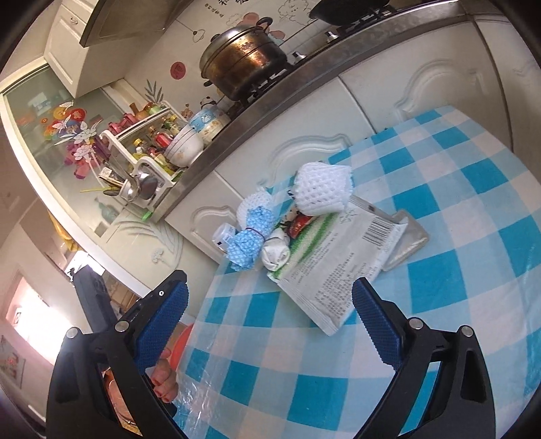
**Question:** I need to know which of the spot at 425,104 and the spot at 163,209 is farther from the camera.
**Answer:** the spot at 163,209

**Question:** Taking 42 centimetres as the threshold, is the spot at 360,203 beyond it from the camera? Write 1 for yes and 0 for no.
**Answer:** 0

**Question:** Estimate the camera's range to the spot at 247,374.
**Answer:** 21.2 centimetres

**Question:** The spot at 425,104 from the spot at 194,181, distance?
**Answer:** 65.7 centimetres

